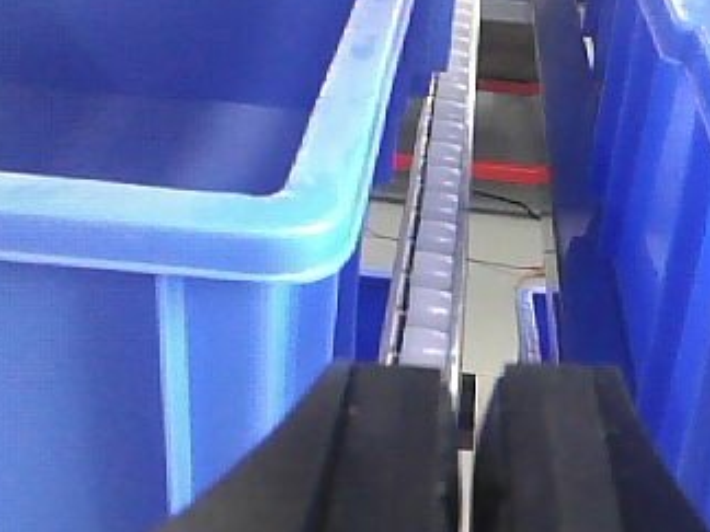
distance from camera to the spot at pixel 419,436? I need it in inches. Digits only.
3.9
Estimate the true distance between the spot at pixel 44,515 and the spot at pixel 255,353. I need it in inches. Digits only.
3.5
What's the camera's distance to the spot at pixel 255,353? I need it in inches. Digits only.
11.0
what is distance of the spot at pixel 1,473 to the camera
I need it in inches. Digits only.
12.3
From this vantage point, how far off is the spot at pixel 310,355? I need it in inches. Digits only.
11.9
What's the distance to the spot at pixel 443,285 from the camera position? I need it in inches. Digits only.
21.2
